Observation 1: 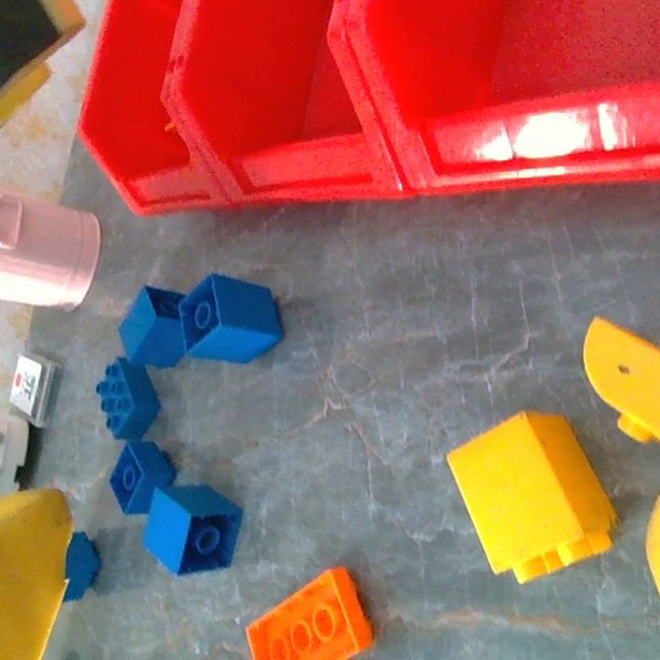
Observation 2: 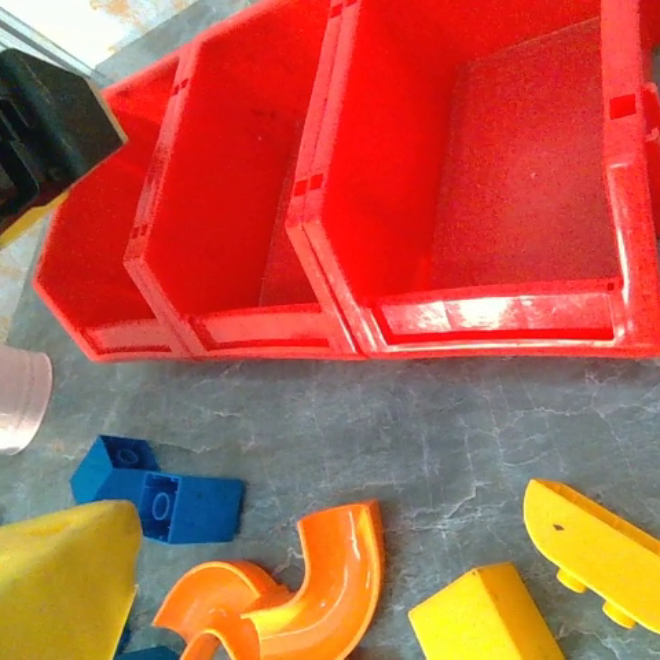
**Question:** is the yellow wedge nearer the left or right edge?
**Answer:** Right

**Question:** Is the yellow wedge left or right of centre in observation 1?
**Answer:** Right

